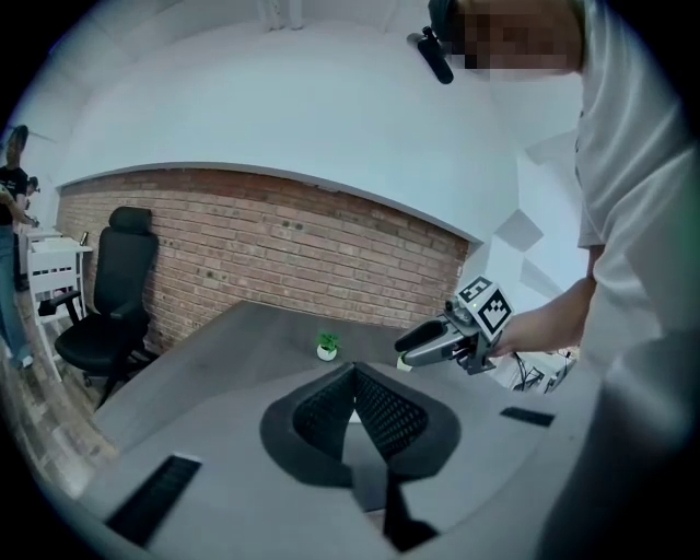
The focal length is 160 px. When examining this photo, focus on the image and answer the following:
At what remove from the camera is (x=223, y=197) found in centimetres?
71.9

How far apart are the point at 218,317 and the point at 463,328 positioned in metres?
0.787

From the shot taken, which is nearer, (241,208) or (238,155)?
(238,155)

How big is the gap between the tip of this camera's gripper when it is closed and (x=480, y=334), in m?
0.208

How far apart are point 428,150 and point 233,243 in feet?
3.803

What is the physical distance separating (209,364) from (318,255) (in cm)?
66.2

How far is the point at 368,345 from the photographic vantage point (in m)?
0.686

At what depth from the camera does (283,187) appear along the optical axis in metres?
0.763

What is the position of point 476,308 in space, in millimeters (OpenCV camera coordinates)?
(179, 40, 199)

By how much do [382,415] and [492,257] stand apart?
3.680 feet

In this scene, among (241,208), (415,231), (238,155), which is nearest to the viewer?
(238,155)

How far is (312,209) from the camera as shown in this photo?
2.641 feet

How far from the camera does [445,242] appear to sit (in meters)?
0.943

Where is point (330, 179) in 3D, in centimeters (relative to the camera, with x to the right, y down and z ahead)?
(-8.4, -45.1, 66.8)

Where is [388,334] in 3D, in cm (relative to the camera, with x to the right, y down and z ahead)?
(21.2, 29.1, 85.7)

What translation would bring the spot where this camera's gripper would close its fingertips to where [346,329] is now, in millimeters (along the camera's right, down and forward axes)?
(-25, 189, 681)

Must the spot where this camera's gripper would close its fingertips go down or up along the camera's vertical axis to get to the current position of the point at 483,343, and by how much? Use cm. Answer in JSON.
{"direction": "down", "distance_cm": 4.6}

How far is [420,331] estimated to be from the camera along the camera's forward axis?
27.9 cm

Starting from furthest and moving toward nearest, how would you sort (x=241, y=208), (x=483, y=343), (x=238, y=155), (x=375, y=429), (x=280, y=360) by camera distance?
(x=241, y=208), (x=238, y=155), (x=280, y=360), (x=483, y=343), (x=375, y=429)

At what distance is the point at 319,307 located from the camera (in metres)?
0.891

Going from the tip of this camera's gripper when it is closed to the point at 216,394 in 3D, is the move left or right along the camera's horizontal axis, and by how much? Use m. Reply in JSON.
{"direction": "left", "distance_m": 0.300}

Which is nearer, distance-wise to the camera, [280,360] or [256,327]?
[280,360]

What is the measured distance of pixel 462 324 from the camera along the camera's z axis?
23.1 centimetres

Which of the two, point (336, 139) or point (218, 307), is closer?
point (336, 139)

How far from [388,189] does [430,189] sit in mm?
235

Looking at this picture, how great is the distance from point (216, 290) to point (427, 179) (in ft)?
4.244

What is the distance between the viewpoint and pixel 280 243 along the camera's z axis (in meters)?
0.809
